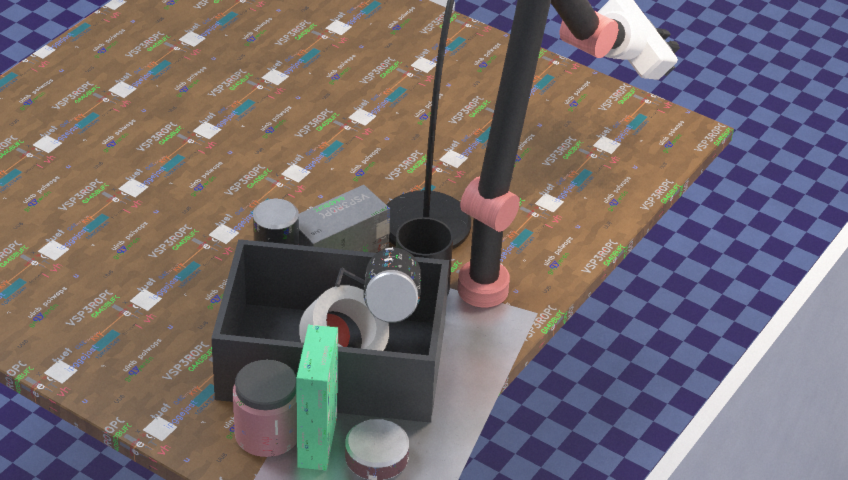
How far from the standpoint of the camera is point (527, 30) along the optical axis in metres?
2.416

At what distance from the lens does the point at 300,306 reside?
2.651 m

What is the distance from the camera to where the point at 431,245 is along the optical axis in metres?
2.697

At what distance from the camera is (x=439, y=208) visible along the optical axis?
281.2 centimetres

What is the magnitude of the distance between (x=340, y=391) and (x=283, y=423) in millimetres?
110

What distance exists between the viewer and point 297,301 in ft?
8.677

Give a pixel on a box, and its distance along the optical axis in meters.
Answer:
(347,223), 2.688 meters

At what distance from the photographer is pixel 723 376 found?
3714mm

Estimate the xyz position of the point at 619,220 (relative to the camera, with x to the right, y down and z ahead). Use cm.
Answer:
(30.3, -3.0, 283.5)

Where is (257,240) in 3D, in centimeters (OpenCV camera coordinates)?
(-24.0, 0.1, 264.3)

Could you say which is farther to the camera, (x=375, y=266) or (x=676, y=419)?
(x=676, y=419)

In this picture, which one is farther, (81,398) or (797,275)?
(797,275)

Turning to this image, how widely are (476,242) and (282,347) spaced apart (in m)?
0.349

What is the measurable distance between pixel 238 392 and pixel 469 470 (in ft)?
3.882

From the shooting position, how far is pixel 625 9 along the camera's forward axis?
2.713 m

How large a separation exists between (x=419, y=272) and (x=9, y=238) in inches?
25.93

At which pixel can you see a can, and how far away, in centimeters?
(377,449), 241.8 centimeters

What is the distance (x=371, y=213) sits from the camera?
2706mm

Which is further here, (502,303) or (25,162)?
(25,162)
